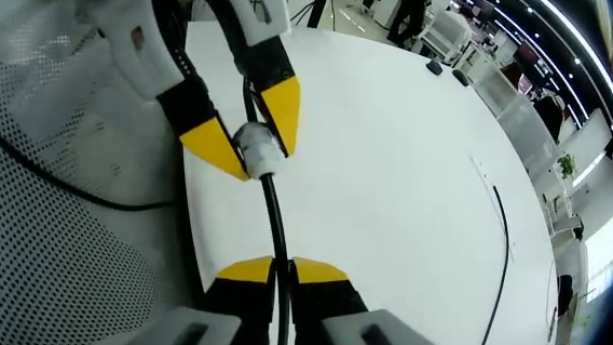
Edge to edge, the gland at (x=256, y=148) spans 20 millimetres.
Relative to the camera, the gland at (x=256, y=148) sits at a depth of 118 millimetres.
